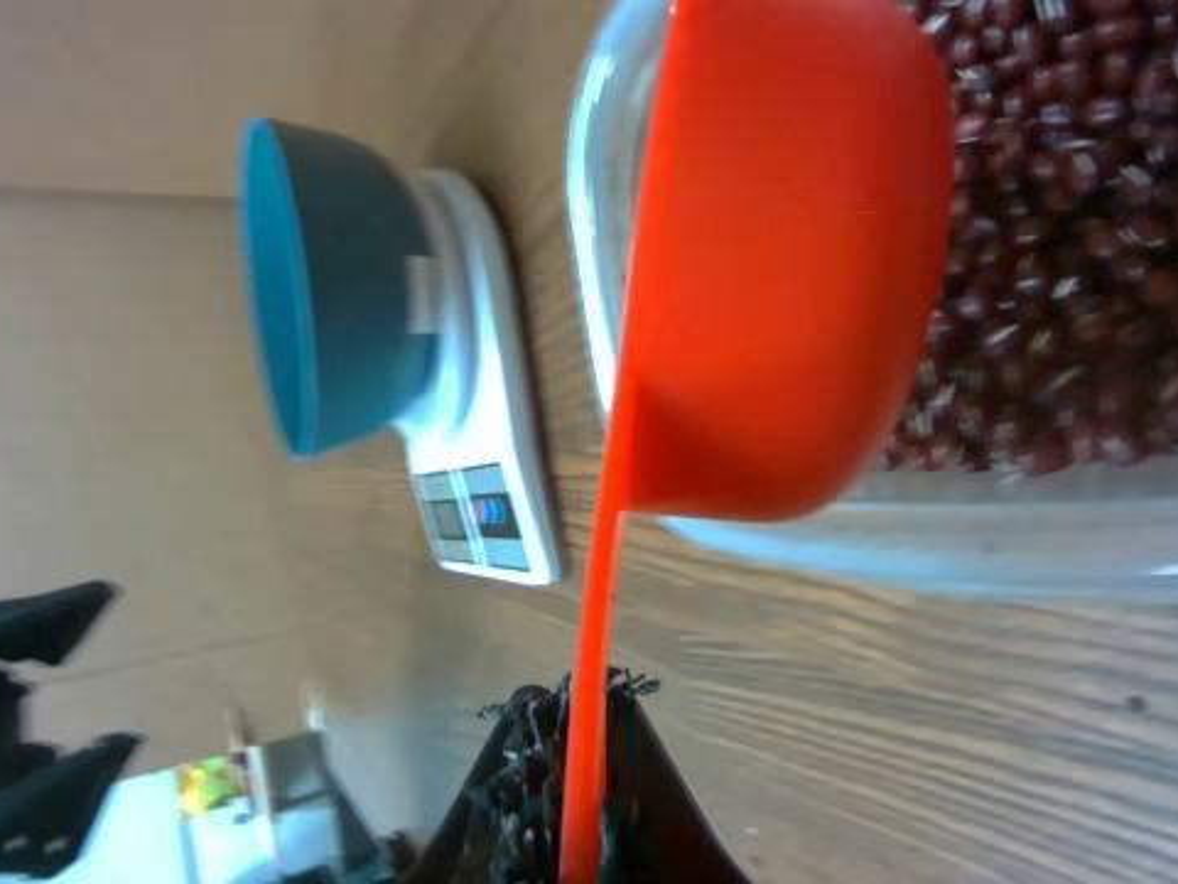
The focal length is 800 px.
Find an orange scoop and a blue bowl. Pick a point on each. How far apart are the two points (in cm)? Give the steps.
Orange scoop: at (793, 192), depth ≈ 8.9 cm
Blue bowl: at (332, 222), depth ≈ 32.6 cm
Offset across the image ≈ 14.4 cm
Depth offset = 32.6 - 8.9 = 23.7 cm
Distance = sqrt(offset across the image^2 + depth offset^2) = sqrt(14.4^2 + 23.7^2) = 27.7 cm
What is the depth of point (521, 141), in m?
0.365
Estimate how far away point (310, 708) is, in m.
1.154
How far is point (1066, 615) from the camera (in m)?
0.173
